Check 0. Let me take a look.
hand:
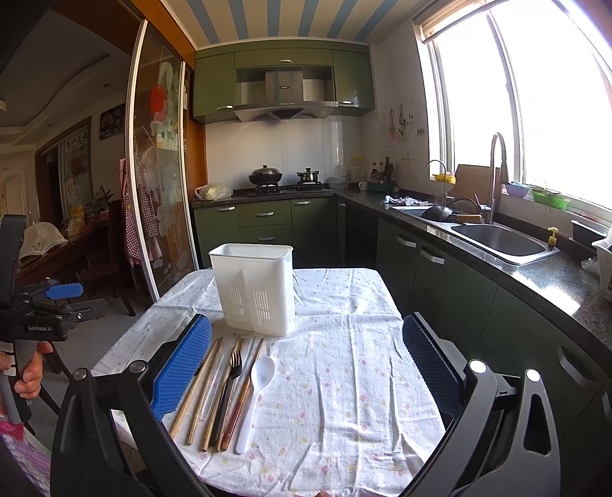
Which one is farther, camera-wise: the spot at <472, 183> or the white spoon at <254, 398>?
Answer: spot at <472, 183>
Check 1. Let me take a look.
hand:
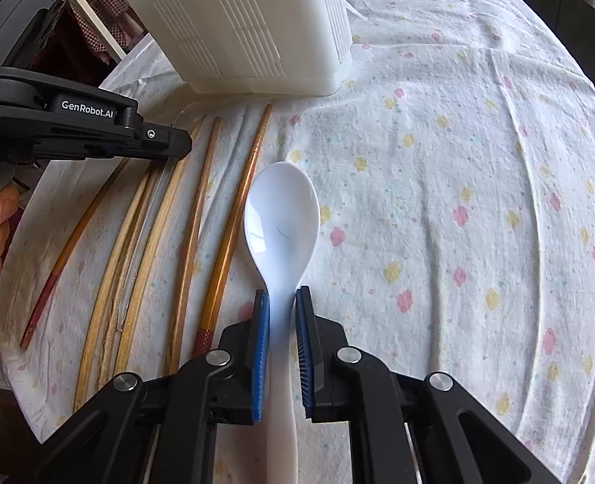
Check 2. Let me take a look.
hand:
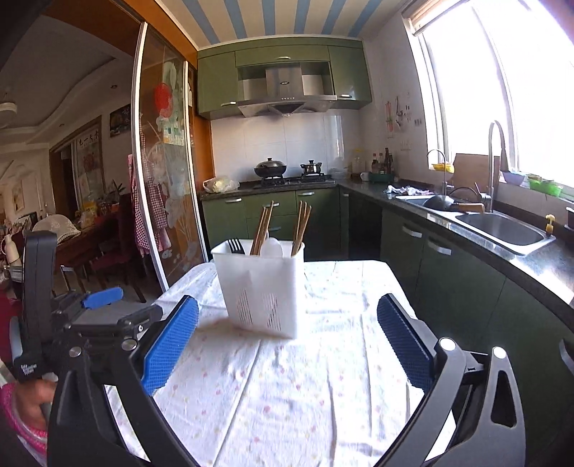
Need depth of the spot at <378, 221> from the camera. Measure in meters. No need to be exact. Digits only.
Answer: 1.2
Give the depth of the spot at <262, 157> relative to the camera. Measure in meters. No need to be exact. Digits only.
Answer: 2.3
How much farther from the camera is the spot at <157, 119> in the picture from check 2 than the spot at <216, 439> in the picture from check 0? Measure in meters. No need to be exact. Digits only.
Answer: 1.0
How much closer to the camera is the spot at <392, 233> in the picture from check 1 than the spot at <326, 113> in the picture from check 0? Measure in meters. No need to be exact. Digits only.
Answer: 1.9
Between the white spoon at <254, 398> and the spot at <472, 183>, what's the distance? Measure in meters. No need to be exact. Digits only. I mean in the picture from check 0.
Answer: 1.4
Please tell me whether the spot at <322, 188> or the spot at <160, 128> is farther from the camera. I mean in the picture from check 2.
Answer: spot at <322, 188>
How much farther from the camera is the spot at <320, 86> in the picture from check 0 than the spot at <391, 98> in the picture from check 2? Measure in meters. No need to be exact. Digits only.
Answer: 0.6
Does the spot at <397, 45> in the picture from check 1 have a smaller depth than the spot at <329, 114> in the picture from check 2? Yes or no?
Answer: yes
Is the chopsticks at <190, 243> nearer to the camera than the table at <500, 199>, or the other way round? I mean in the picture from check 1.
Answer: table
